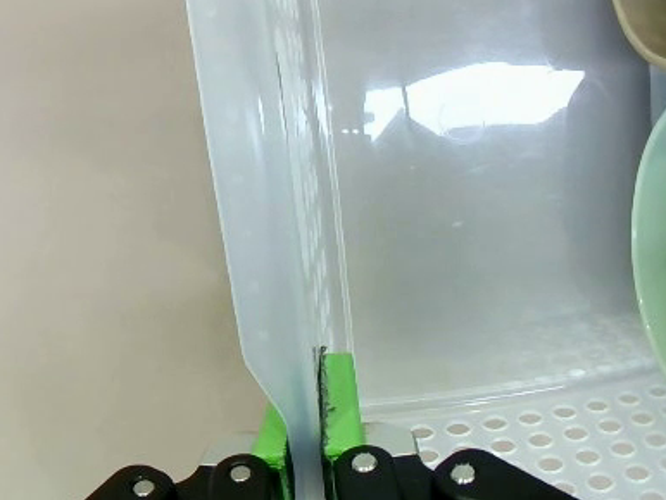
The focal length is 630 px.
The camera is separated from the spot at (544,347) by 214 millimeters.
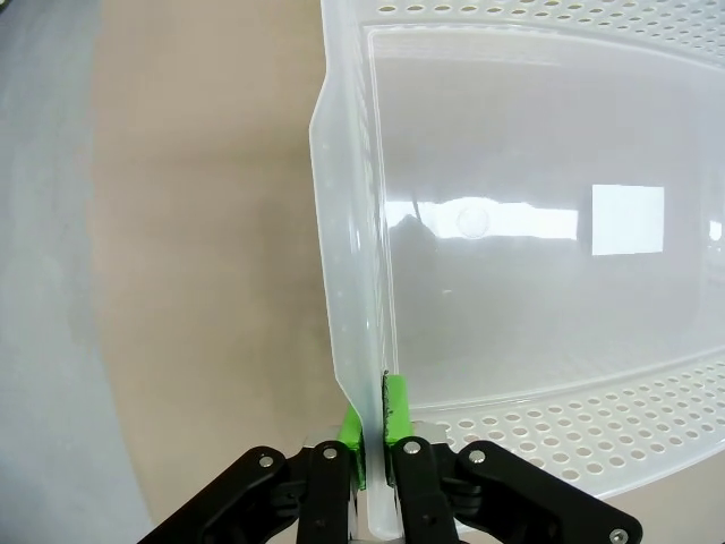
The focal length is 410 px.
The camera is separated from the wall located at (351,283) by 116 millimeters.
